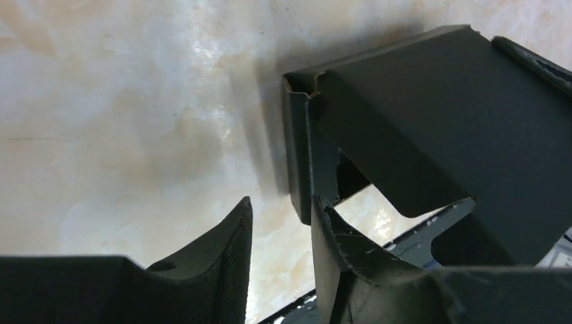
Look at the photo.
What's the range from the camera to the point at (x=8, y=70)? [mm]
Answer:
Relative to the camera, the point at (x=8, y=70) sits at a depth of 112 mm.
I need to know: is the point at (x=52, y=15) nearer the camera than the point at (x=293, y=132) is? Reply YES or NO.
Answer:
YES
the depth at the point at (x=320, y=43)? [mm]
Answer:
The point at (x=320, y=43) appears at a camera distance of 184 mm.
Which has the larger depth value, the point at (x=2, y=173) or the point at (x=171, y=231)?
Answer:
Of the point at (x=2, y=173) and the point at (x=171, y=231), the more distant from the viewpoint is the point at (x=171, y=231).
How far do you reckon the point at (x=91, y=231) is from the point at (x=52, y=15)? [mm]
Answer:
The vector from the point at (x=91, y=231) to the point at (x=52, y=15) has a length of 88 mm.
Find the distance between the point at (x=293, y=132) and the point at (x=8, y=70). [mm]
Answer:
The point at (x=293, y=132) and the point at (x=8, y=70) sit about 112 mm from each other.
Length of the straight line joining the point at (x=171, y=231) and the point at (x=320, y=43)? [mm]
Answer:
The distance separating the point at (x=171, y=231) and the point at (x=320, y=43) is roughly 127 mm.
